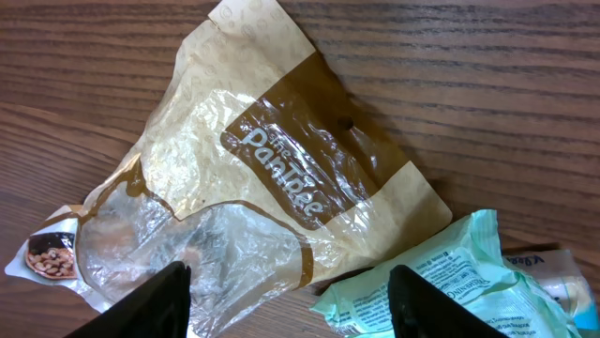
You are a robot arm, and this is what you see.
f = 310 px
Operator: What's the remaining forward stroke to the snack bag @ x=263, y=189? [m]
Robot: 0.064 m
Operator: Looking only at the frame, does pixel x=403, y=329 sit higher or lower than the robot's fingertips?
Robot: lower
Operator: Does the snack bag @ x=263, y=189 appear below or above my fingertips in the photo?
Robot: above
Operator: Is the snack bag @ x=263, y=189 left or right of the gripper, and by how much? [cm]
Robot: left: 1.7 cm
